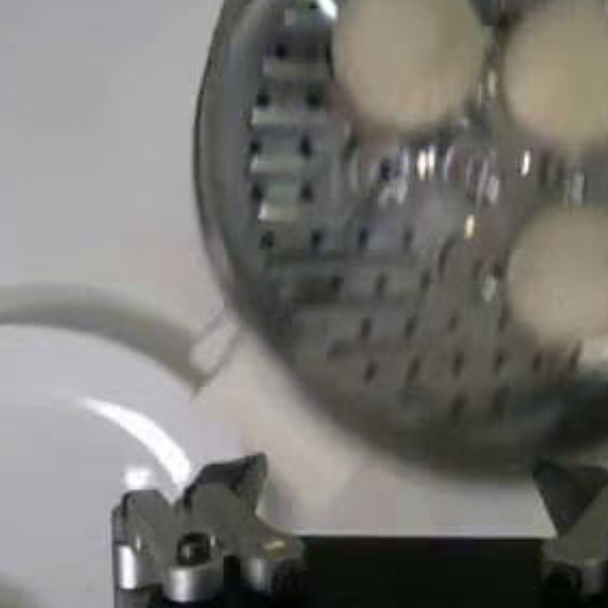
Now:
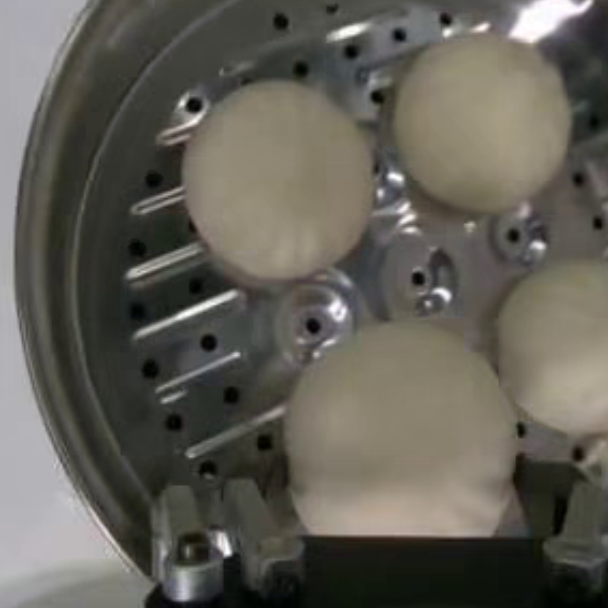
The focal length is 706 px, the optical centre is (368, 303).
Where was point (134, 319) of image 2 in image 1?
[259, 104]
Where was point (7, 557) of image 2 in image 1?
[55, 263]
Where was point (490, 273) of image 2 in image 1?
[531, 192]
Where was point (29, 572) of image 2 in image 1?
[67, 282]
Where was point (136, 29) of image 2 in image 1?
out of view
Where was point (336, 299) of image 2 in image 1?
[408, 158]
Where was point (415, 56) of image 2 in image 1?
out of view
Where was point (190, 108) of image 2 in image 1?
out of view
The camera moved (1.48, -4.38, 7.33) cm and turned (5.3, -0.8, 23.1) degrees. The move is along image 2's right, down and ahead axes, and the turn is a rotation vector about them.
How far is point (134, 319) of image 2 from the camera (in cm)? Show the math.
Match in image 1: (259, 104)
Lens distortion: small
Corrected for the turn = (259, 104) rotated by (-5.3, 0.8, -23.1) degrees = (216, 227)
Shift in y = 227 - 319 = -92 px
Pixels from centre = 227 - 303 = -76 px
Depth = (focal length * move down - pixels from centre * move ahead) / shift = (706 * (-4.38) - (-76) * 7.33) / (-92) = (-3092.28 - (-557.08)) / (-92) = -2535.2 / (-92) = 27.6 cm
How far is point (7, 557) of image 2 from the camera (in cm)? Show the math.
Match in image 1: (55, 263)
Lens distortion: small
Corrected for the turn = (55, 263) rotated by (-5.3, 0.8, -23.1) degrees = (87, 451)
Shift in y = 451 - 557 = -106 px
Pixels from centre = 451 - 303 = 148 px
Depth = (focal length * move down - pixels from centre * move ahead) / shift = (706 * (-4.38) - 148 * 7.33) / (-106) = (-3092.28 - 1084.84) / (-106) = -4177.12 / (-106) = 39.4 cm
